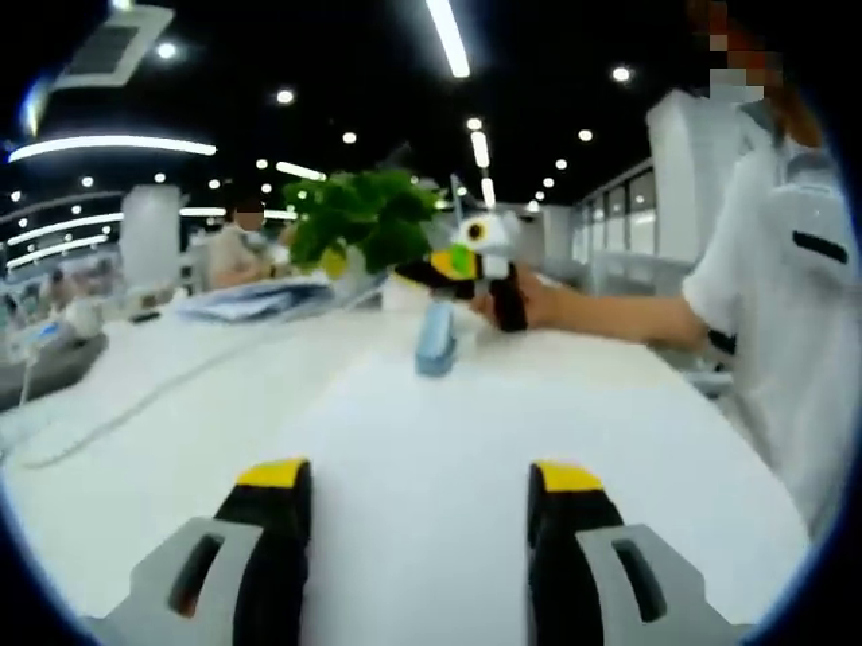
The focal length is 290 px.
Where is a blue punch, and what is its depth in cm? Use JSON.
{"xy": [435, 337], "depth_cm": 21.7}
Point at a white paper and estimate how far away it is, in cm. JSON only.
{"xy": [445, 458], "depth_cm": 13.6}
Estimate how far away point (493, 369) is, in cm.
24.7
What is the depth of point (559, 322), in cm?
36.3
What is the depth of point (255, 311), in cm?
39.5
